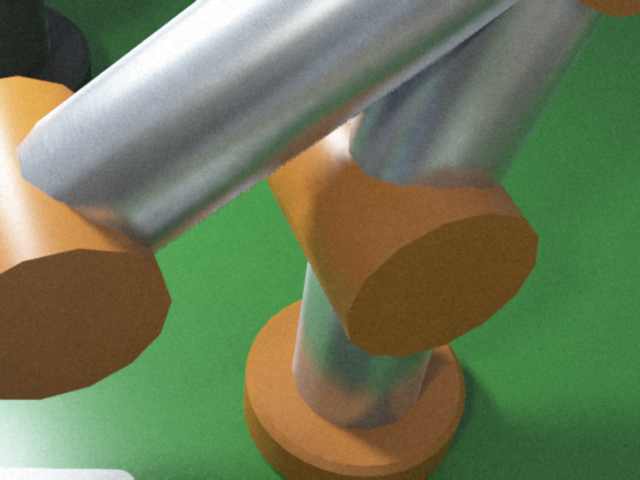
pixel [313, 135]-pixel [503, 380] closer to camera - pixel [313, 135]
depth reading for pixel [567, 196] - 78.9 centimetres
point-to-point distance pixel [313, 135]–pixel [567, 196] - 40.0 centimetres
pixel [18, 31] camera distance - 72.7 centimetres
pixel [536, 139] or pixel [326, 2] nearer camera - pixel [326, 2]
